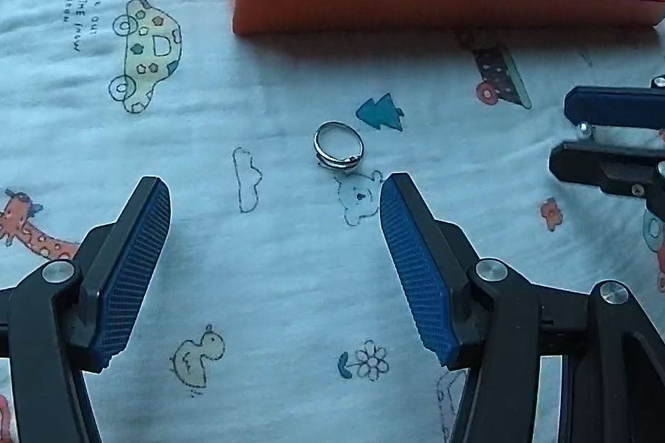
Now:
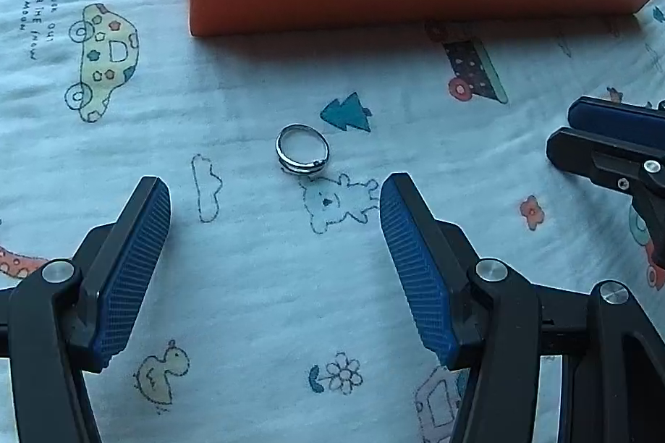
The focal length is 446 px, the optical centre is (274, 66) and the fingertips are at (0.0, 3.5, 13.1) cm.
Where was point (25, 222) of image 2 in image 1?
[67, 208]
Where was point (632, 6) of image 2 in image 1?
[652, 19]
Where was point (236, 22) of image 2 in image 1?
[277, 22]
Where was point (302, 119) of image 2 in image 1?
[338, 117]
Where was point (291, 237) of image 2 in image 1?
[323, 228]
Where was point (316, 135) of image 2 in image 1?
[352, 132]
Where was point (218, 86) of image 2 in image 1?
[259, 83]
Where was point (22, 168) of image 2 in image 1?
[65, 156]
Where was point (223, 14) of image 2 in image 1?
[265, 14]
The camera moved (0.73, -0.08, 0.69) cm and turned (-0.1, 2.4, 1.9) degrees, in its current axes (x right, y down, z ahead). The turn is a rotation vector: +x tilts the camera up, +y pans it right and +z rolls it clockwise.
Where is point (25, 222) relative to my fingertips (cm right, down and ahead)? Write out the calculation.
Same point in image 1: (67, 208)
Lens distortion: too large to triangulate
Depth ~ 11.5 cm
Right of the camera ~ -7.6 cm
Down from the camera ~ 4.8 cm
From the fingertips = (right, down, depth) - fingertips = (-7.6, 4.8, 11.5) - (0.0, 3.5, 13.1) = (-7.6, 1.3, -1.6) cm
Between the fingers? no
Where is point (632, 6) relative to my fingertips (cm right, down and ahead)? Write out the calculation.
Same point in image 1: (652, 19)
Lens distortion: too large to triangulate
Depth ~ 22.3 cm
Right of the camera ~ 23.8 cm
Down from the camera ~ -4.0 cm
From the fingertips = (right, down, depth) - fingertips = (23.8, -4.0, 22.3) - (0.0, 3.5, 13.1) = (23.8, -7.5, 9.2) cm
Between the fingers? no
